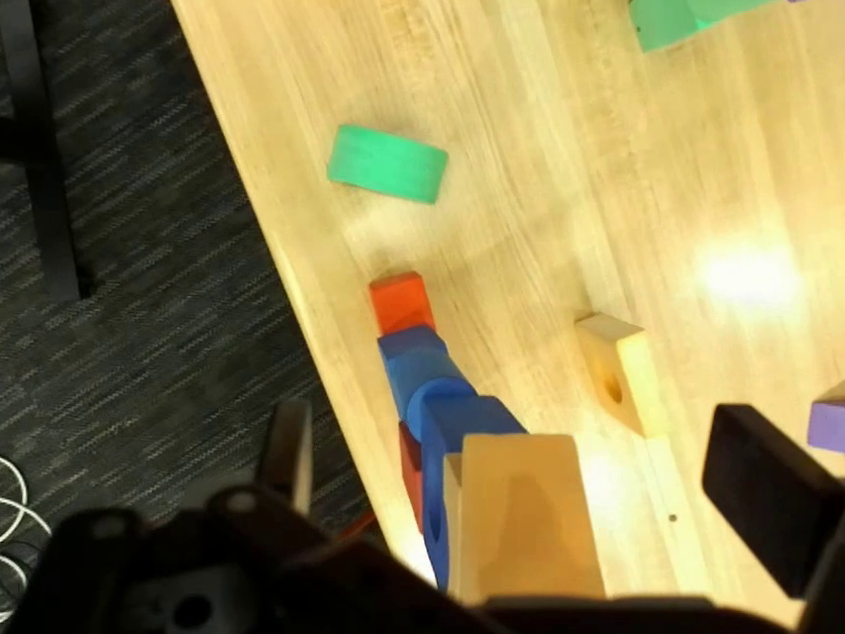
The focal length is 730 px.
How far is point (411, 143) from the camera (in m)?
0.476
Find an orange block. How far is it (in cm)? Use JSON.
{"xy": [397, 294], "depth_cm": 49.7}
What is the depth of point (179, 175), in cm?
142.6
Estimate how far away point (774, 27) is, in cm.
52.7
